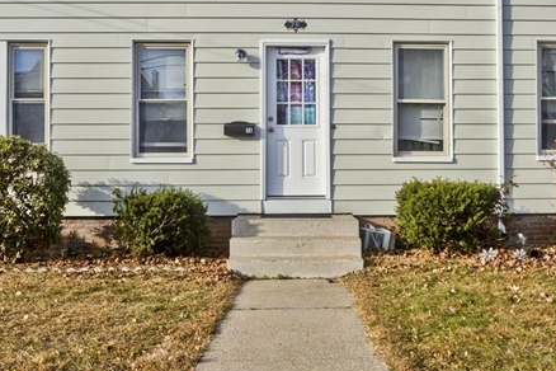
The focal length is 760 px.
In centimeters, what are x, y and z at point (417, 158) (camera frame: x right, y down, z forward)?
(173, -35, 959)

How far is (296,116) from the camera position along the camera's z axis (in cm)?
950

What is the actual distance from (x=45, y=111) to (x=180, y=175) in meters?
1.87

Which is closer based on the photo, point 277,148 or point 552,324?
point 552,324

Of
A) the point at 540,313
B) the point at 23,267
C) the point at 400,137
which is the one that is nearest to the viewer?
the point at 540,313

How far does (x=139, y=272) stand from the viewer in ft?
25.8

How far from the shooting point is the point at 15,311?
6.02 metres

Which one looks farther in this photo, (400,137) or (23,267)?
(400,137)

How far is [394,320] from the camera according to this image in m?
5.75

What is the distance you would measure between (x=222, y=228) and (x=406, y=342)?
14.9 ft

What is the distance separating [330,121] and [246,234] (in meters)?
1.90

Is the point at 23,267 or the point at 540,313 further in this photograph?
the point at 23,267

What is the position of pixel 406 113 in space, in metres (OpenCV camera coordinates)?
(1.63, -0.92, 9.69)

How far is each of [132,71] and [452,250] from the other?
4.35m

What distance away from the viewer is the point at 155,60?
9.37 m

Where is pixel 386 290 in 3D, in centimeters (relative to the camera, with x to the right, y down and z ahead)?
(96, 93, 699)

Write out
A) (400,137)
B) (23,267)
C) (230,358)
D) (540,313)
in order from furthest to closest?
(400,137)
(23,267)
(540,313)
(230,358)

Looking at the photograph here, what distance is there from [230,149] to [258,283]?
2.26 metres

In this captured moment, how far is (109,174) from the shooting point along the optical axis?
925cm

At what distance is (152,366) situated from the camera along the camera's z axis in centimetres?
458

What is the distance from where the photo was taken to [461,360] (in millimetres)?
4719

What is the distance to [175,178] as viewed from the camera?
369 inches

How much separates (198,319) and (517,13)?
6112 millimetres
